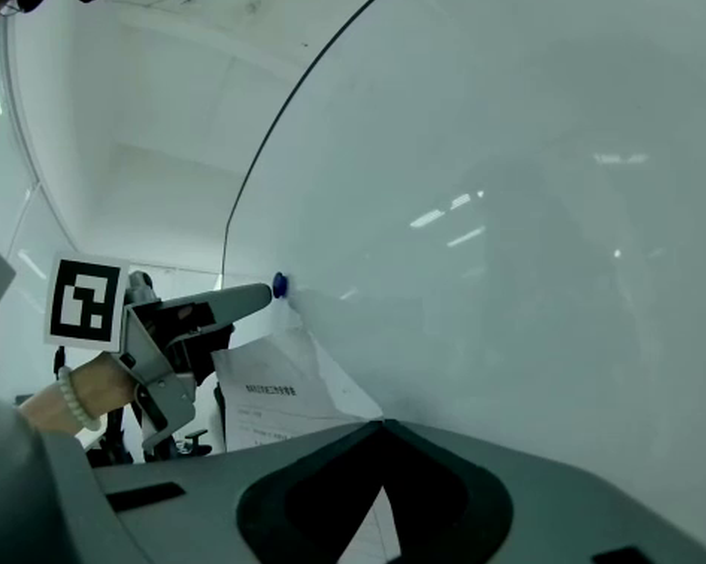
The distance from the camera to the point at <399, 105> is 14.8cm.
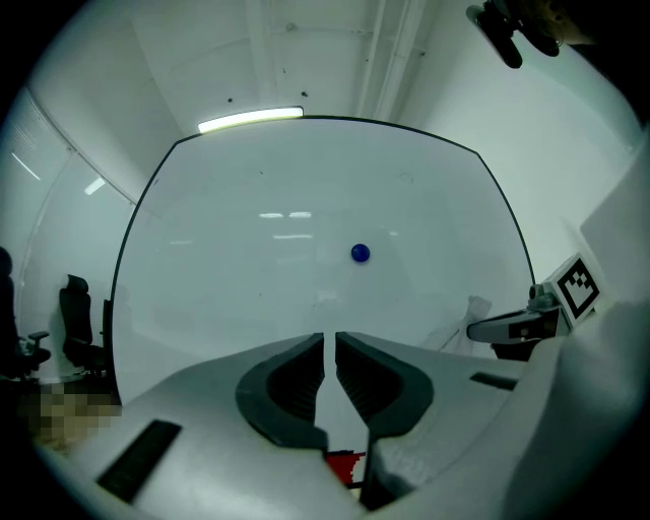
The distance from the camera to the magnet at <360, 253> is 23.1cm.
